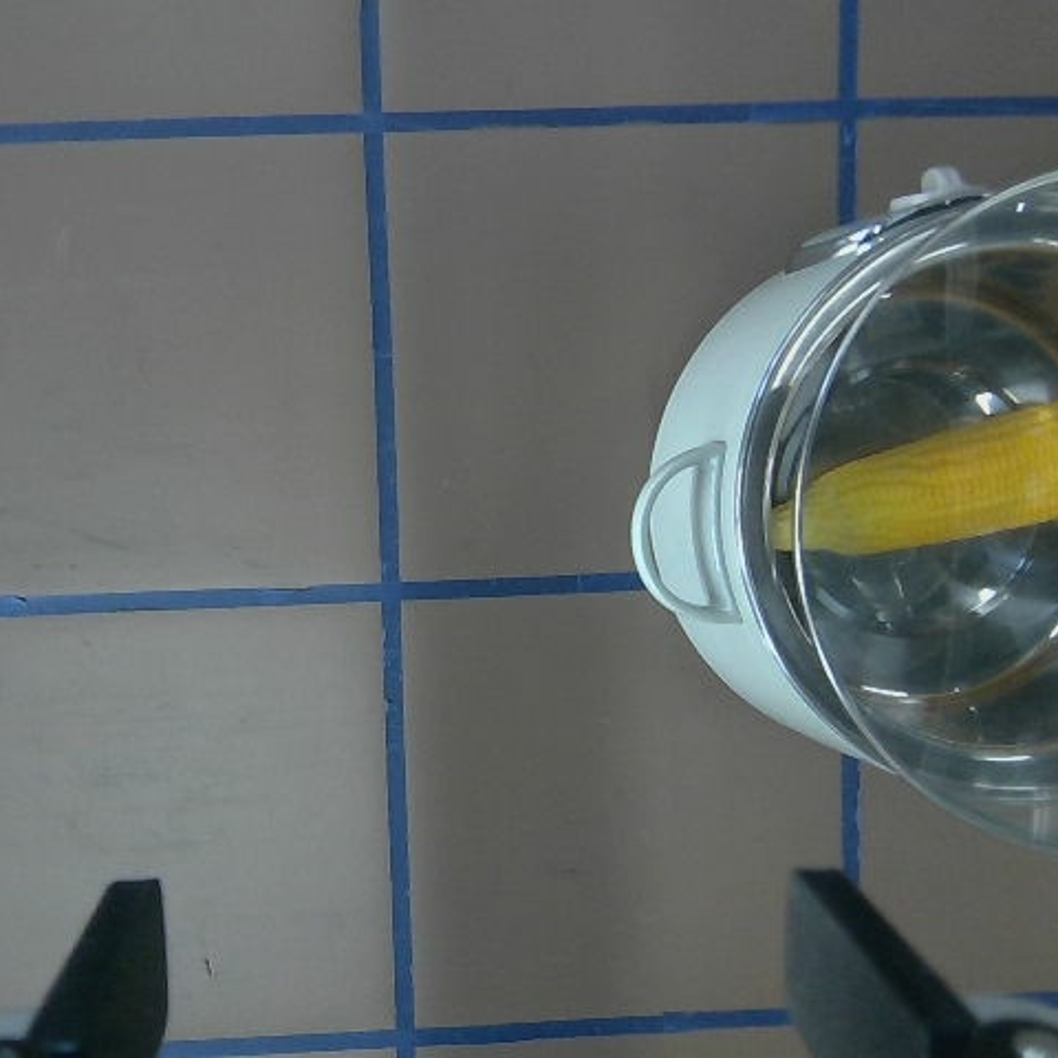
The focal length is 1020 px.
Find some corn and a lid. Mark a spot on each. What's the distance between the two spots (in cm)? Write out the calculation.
Corn: at (1001, 472), depth ≈ 43.4 cm
Lid: at (933, 523), depth ≈ 43.7 cm
Difference across the image ≈ 3.5 cm
Depth difference = 43.7 - 43.4 = 0.3 cm
Distance = sqrt(difference across the image^2 + depth difference^2) = sqrt(3.5^2 + 0.3^2) = 3.5 cm
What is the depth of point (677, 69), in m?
0.514
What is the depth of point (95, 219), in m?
0.512
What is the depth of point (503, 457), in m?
0.523
